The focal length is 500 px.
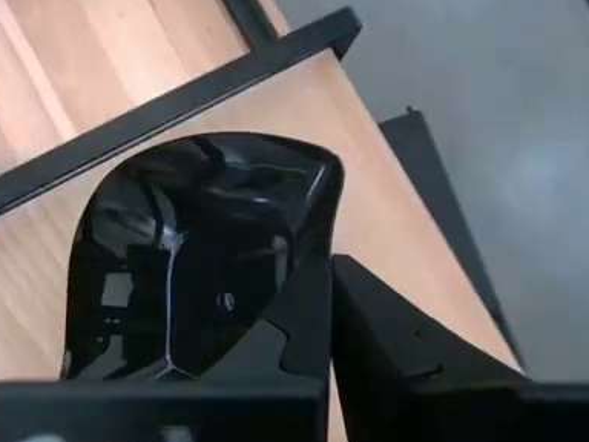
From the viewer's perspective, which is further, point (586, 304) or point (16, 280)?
point (586, 304)

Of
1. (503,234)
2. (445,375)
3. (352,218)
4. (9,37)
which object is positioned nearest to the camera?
(445,375)

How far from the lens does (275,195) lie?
13.4cm

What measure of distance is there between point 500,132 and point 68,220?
148.6 cm

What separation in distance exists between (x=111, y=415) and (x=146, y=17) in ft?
1.291

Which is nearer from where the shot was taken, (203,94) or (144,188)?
(144,188)

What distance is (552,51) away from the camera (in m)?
1.554

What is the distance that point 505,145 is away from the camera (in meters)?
1.489

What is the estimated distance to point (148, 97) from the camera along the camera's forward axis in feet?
1.209

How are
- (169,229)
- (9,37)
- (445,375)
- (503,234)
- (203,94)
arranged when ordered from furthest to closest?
(503,234), (9,37), (203,94), (169,229), (445,375)

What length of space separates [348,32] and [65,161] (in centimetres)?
12.9

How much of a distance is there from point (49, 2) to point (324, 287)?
0.378 m

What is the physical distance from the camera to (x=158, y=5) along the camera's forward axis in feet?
1.235

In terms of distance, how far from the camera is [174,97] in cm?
19.1

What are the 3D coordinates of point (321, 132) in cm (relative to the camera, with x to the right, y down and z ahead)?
(1.2, -4.2, 23.7)

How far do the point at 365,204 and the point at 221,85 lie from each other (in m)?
0.088

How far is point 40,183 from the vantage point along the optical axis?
0.585 feet

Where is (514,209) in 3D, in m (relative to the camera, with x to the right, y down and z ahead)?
(0.635, -0.035, 1.468)

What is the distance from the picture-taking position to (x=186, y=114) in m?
0.197

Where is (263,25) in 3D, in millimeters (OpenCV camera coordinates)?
(-25, -151, 379)

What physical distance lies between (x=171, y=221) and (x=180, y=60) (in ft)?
0.897

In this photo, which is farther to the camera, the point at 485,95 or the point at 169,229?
the point at 485,95

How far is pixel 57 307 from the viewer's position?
8.08 inches
